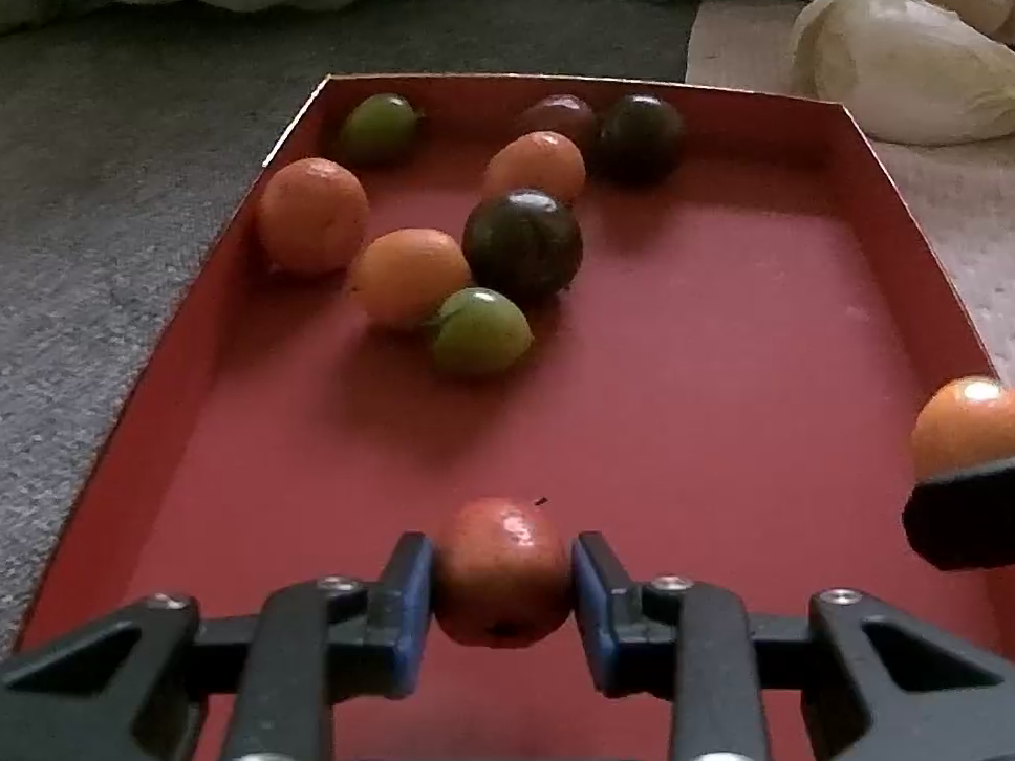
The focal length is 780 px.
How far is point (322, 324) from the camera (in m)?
0.26
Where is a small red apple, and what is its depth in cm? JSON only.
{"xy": [504, 560], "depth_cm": 14.1}
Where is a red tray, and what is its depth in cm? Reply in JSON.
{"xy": [714, 404], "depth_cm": 23.4}
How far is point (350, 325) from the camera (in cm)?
25.6
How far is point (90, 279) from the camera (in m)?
0.27
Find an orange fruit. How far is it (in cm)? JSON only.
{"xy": [312, 205], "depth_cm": 25.7}
